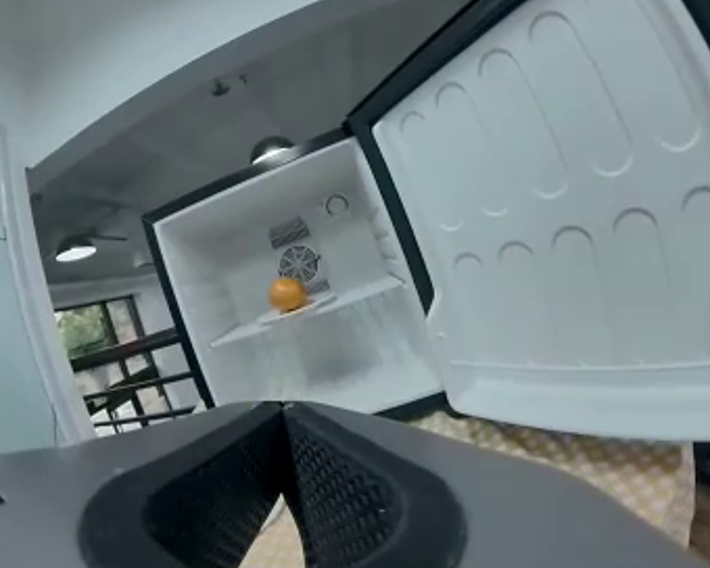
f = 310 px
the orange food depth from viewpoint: 57.7 cm
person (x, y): not in view
